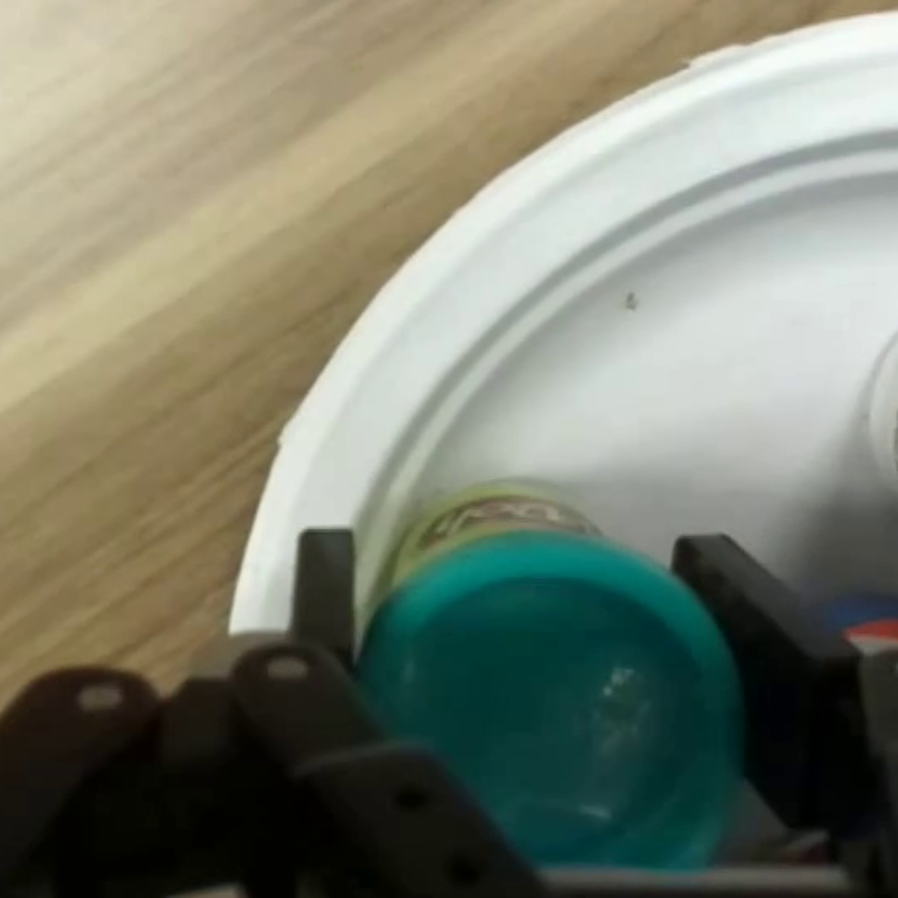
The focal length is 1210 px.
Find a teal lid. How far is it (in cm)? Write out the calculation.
Location: (548, 665)
Opposite edges: (435, 559), (721, 832)
Span in pixels = sqrt((721 - 435)^2 + (832 - 559)^2) = 395 px
Physical span: about 4.8 cm
Distance from the camera = focal length * physical span / span in pixels = 1210 * 4.8 / 395 = 14.7 cm
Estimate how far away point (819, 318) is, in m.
0.194
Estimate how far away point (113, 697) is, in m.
0.117
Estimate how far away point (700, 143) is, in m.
0.172
